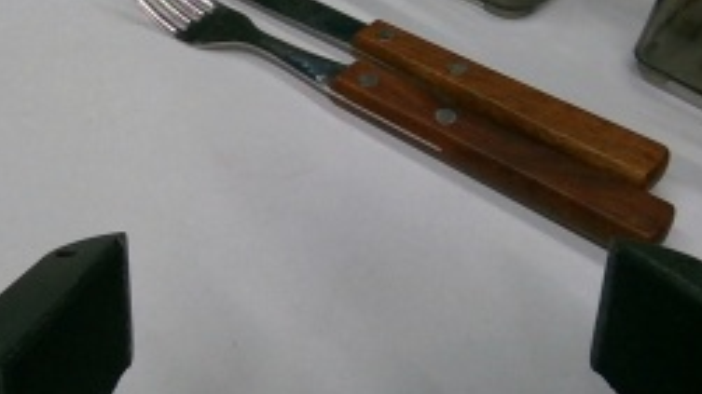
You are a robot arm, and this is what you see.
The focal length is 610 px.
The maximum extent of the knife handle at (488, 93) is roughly 0.095 metres.
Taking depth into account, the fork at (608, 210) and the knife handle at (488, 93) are 0.047 metres apart.
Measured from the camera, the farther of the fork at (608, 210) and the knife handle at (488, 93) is the knife handle.
